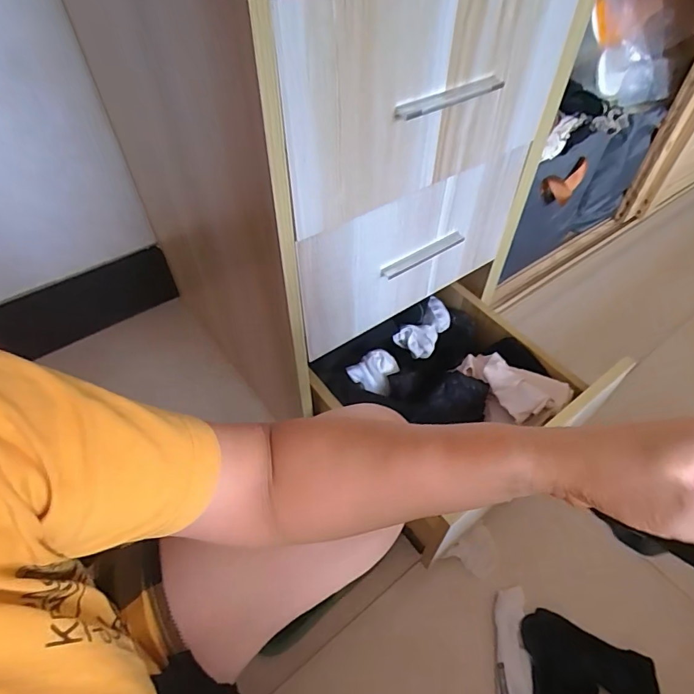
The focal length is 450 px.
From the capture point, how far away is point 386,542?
0.389m

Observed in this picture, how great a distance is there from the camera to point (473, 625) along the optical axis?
69.2 cm

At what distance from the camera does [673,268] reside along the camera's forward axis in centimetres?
127.6

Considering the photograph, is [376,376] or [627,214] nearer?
[376,376]

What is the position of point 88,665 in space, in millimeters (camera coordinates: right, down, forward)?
(-133, 166, 235)

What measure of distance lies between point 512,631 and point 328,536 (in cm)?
50.6

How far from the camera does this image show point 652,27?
0.909 m

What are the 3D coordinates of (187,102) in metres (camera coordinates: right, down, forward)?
(-0.212, -0.326, 0.644)

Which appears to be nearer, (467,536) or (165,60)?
(165,60)

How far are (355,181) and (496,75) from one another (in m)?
0.186

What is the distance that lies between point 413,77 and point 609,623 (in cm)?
76.0

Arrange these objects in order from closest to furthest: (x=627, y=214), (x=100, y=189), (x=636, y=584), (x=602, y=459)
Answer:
(x=602, y=459) → (x=636, y=584) → (x=100, y=189) → (x=627, y=214)

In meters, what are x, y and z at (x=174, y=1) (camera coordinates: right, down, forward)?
(-0.159, -0.322, 0.455)

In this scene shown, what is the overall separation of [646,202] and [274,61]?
1106 millimetres

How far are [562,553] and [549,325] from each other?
2.097 ft

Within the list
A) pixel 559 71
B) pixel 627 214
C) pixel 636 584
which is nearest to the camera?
pixel 559 71

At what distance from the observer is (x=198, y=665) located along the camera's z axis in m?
0.377

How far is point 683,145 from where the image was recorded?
40.10 inches

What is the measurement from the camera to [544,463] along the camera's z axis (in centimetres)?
24.8

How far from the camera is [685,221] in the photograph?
1330 mm

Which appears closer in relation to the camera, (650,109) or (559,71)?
(559,71)

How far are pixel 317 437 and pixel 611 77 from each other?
1054mm

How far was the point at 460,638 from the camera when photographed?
694 mm
